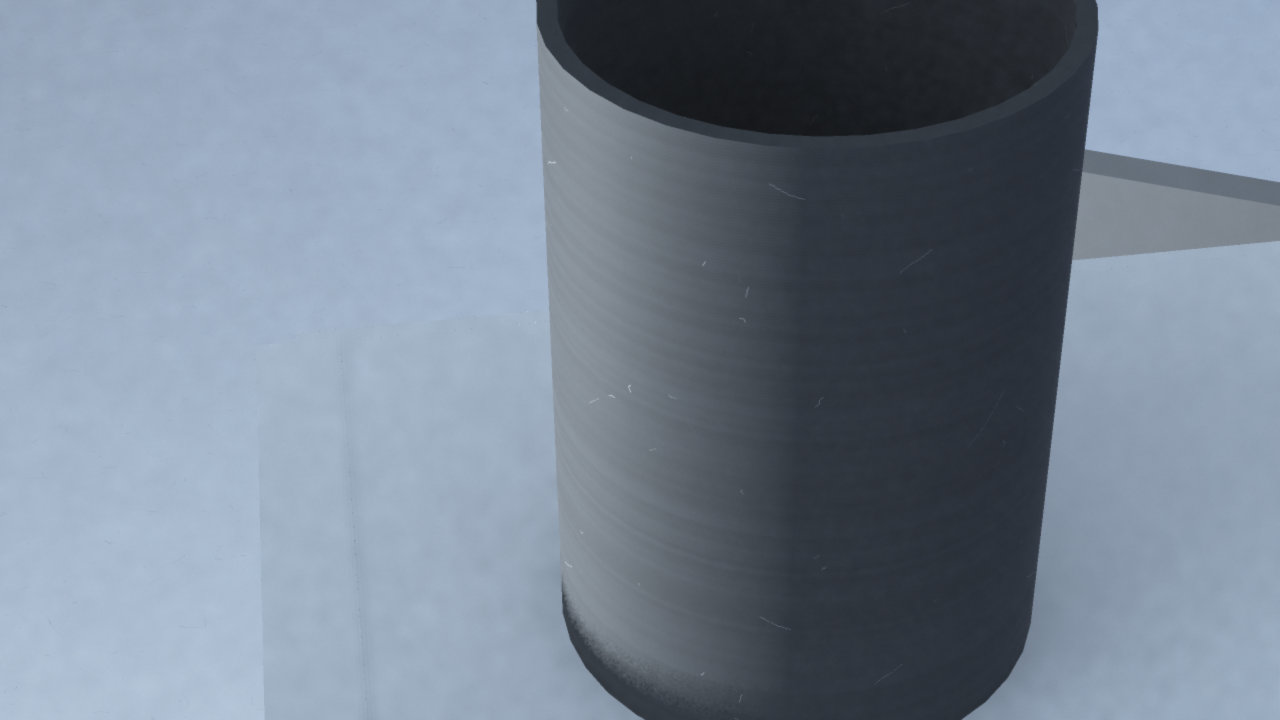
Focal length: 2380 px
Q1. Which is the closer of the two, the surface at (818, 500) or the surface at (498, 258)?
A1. the surface at (818, 500)

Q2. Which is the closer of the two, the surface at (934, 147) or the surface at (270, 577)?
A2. the surface at (934, 147)

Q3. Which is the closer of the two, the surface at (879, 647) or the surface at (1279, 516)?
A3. the surface at (879, 647)

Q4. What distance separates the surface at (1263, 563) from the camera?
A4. 41.0 centimetres

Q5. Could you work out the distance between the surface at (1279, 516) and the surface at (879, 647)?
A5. 9.8 centimetres

